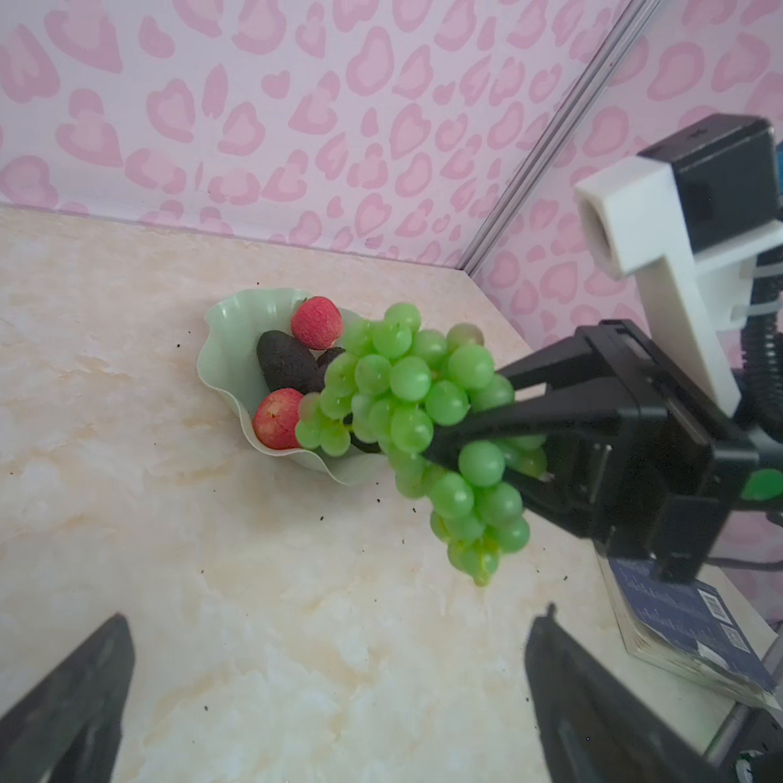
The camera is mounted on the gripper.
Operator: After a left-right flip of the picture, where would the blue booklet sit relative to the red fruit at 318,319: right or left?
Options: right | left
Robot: left
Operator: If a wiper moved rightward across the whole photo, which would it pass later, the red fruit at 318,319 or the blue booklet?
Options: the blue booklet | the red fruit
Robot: the blue booklet
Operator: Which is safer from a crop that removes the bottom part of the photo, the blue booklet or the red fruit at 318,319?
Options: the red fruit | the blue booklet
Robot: the red fruit
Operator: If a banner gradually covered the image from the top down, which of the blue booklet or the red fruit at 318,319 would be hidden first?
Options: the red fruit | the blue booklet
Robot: the red fruit
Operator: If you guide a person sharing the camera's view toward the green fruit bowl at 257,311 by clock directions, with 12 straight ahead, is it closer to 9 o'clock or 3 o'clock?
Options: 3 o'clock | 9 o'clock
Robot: 9 o'clock
